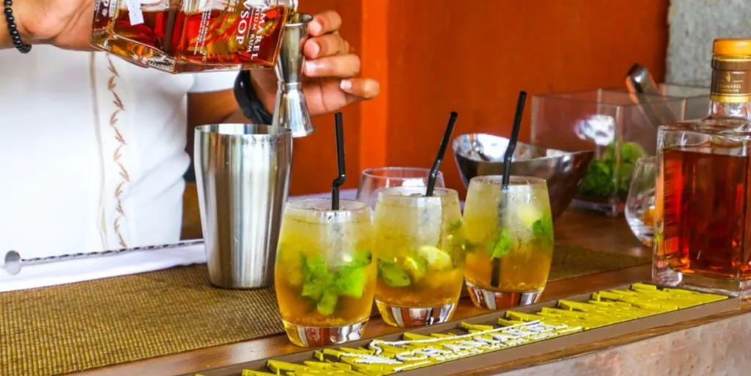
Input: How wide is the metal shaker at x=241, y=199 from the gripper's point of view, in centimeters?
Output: 8.1
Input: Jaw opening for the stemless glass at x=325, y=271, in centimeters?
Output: 8.1
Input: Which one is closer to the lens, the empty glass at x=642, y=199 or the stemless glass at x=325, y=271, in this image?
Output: stemless glass
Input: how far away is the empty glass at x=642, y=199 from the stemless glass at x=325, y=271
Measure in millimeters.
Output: 541
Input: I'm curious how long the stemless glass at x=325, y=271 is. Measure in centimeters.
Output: 11.7
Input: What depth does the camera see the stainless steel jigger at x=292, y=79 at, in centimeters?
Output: 138.2
